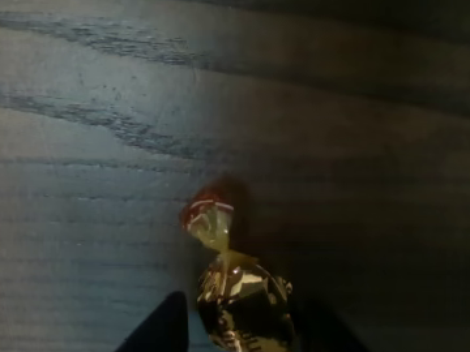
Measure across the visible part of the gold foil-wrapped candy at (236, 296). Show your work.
True span ≈ 1.8 cm
Endpoints: (202, 320), (269, 274)
Apparent span = √((269 − 202)² + (320 − 274)²) = 81 px
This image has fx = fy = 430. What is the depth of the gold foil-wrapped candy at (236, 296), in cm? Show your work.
Depth = focal length × true span ÷ apparent span = 430 × 1.8 ÷ 81 = 9.6 cm
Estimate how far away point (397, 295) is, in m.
0.106
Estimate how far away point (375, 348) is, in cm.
10.9
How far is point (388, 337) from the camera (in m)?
0.108
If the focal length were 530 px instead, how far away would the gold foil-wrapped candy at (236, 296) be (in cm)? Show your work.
Depth = focal length × true span ÷ apparent span = 530 × 1.8 ÷ 81 = 11.8 cm
